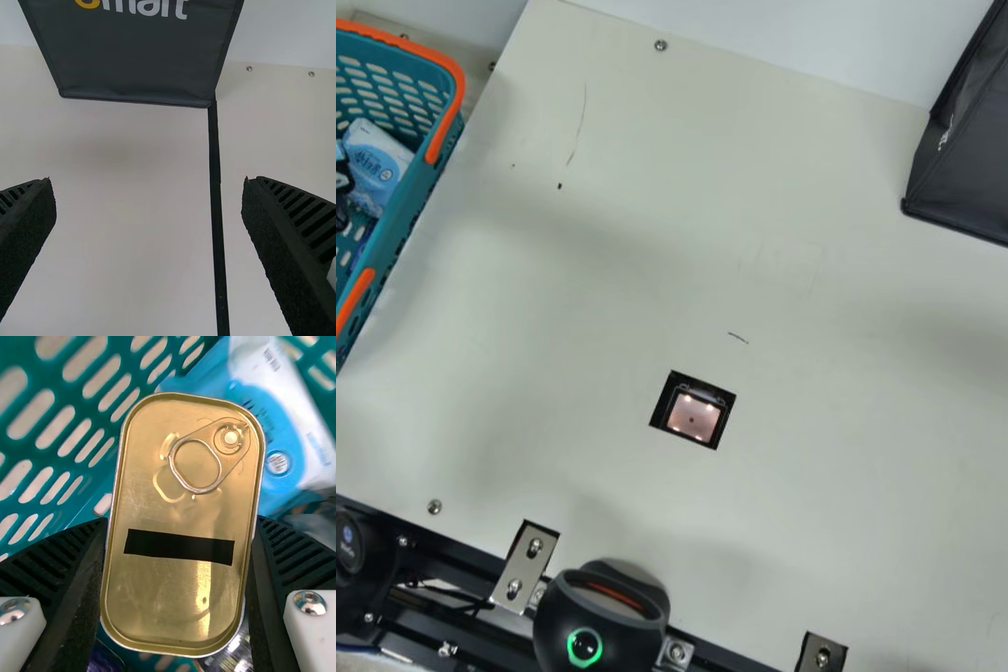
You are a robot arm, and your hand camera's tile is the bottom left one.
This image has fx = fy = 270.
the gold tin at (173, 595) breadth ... 6 centimetres
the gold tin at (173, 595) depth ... 11 centimetres
